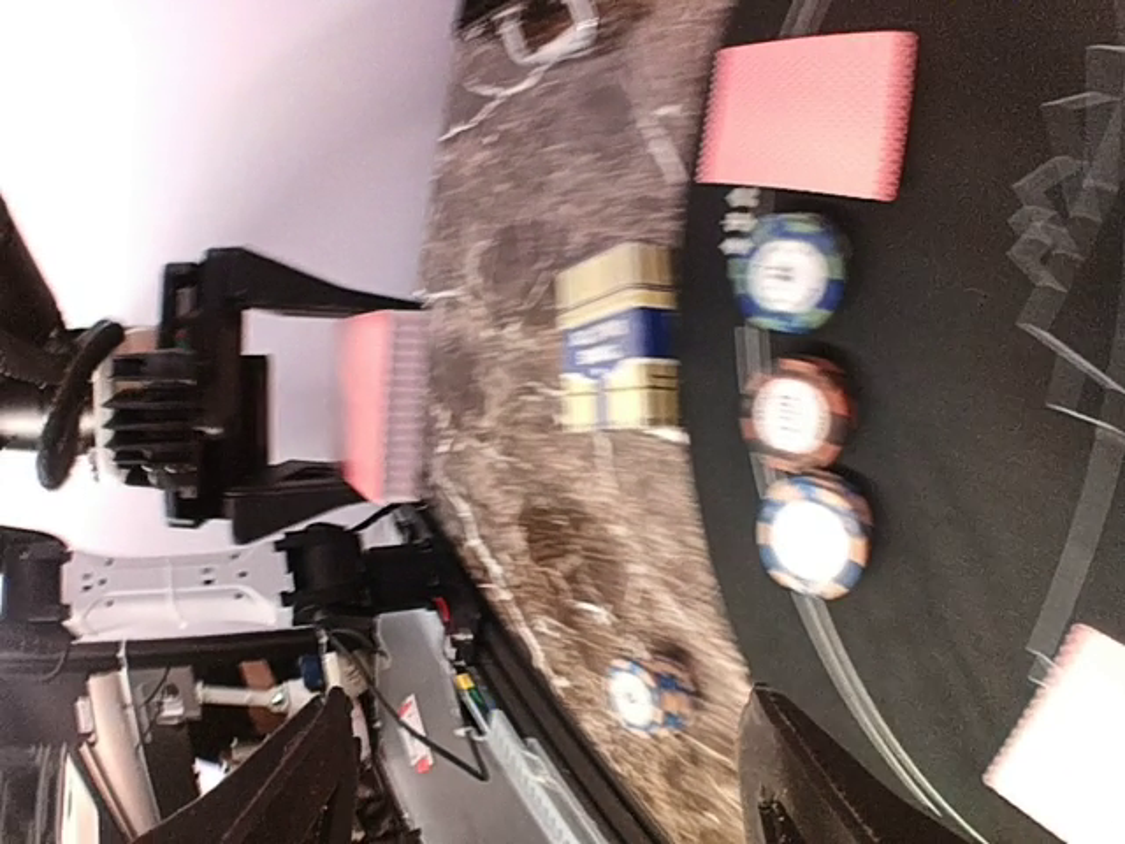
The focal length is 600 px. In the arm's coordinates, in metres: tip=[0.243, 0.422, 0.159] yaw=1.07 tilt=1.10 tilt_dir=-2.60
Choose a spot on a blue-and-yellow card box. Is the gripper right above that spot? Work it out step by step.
Blue-and-yellow card box: at (616, 299)
Spot straight below the gripper: (926, 583)
Error right in the image ≈ -0.146 m
Error up in the image ≈ 0.114 m
Image right, in the arm's axes = (cos(yaw), sin(yaw)) = (cos(1.07), sin(1.07)) = (0.480, 0.877)
Image up, in the arm's axes = (-sin(yaw), cos(yaw)) = (-0.877, 0.480)
Move = error right · image right + error up · image up = -0.146 · (0.480, 0.877) + 0.114 · (-0.877, 0.480) = (-0.170, -0.073) m
Goal = tip + move = (0.243, 0.422) + (-0.170, -0.073) = (0.073, 0.349) m
Length of the move = √((-0.170)² + (-0.073)²) = 0.185 m
Lined up (within 0.02 m)? 0.185 ≥ 0.02, so no
